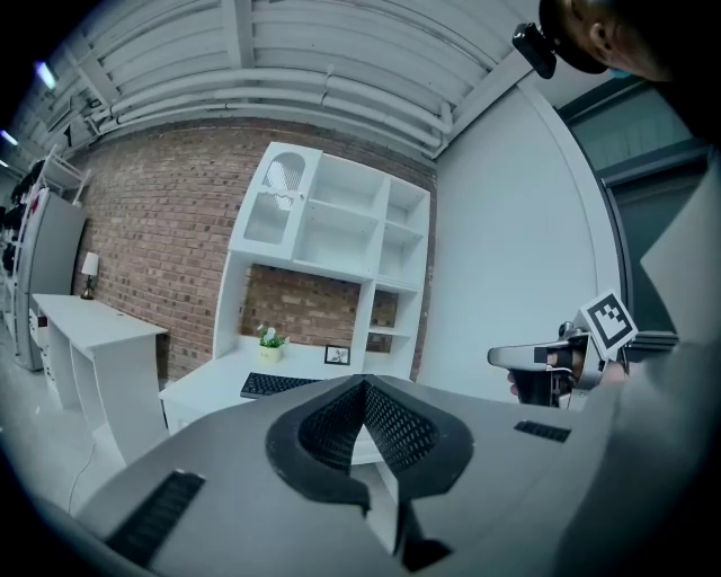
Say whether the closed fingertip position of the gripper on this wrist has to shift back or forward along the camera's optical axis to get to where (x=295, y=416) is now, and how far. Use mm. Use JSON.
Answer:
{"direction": "back", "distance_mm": 53}

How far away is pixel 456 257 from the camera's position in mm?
1113

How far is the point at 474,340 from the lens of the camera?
2.816ft

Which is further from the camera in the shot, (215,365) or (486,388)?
(486,388)

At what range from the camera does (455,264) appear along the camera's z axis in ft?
3.651

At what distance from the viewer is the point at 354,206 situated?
42.61 inches

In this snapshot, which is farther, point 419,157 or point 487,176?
point 419,157

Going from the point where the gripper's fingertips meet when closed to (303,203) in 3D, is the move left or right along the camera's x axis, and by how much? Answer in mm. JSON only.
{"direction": "left", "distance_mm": 276}

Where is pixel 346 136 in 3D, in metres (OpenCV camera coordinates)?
(-0.116, -1.312, 1.187)

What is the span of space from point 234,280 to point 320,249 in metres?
0.506

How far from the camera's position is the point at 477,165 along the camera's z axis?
37.34 inches

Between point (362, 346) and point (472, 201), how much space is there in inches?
47.89

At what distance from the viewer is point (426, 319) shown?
4.248 ft

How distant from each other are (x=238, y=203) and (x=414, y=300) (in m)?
1.300

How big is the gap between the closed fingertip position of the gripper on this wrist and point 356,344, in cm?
85.2

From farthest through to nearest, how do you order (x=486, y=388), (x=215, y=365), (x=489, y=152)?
(x=489, y=152) > (x=486, y=388) > (x=215, y=365)

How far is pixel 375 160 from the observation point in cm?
124.0

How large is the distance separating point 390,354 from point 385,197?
3.158 feet

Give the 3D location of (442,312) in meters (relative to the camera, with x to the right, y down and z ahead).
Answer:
(0.601, 0.181, 1.164)

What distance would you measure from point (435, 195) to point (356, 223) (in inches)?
38.36

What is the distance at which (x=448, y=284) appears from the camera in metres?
1.154

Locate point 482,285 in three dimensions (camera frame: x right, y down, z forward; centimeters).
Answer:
(72.3, -1.3, 87.5)

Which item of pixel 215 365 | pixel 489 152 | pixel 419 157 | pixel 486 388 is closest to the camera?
pixel 215 365

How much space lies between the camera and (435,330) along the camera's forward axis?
119.1 centimetres

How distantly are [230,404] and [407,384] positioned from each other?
611 mm

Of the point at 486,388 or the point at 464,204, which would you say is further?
the point at 464,204

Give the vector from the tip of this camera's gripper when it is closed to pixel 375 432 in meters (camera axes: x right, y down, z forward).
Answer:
(0.002, 0.034, -0.025)
